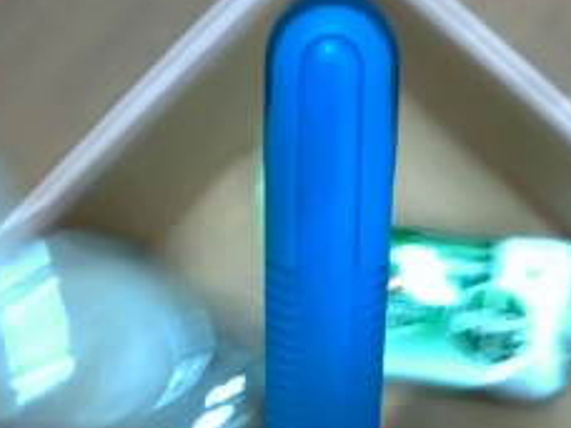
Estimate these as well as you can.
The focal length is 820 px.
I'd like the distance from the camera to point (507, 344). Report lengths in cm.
26.4 centimeters
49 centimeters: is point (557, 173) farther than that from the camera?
no
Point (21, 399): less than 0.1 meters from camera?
no
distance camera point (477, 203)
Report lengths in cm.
31.3 centimeters
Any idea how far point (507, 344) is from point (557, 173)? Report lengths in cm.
5.8 centimeters
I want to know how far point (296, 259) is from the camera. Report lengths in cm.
7.0 centimeters
